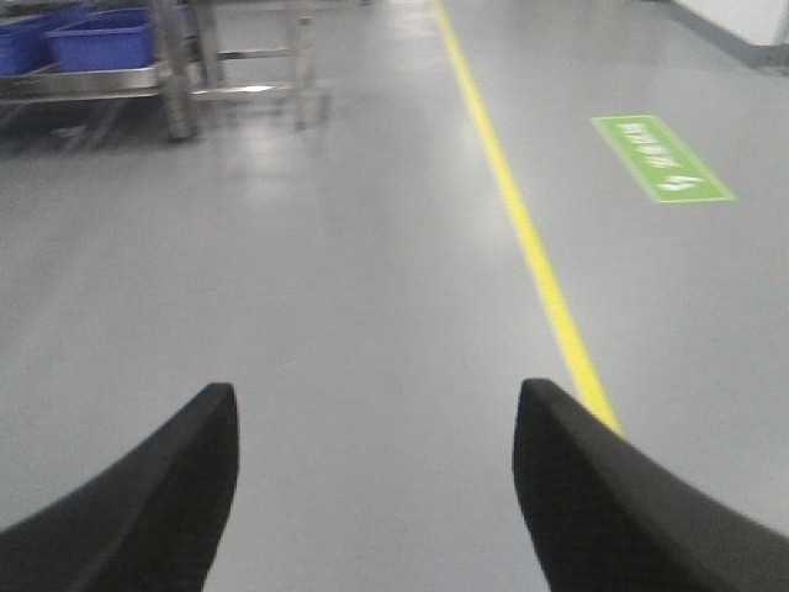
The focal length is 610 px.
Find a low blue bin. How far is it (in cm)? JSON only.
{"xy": [114, 40], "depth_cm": 234.2}
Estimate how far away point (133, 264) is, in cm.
194.6
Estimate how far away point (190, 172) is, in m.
2.47
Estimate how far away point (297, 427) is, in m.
1.38
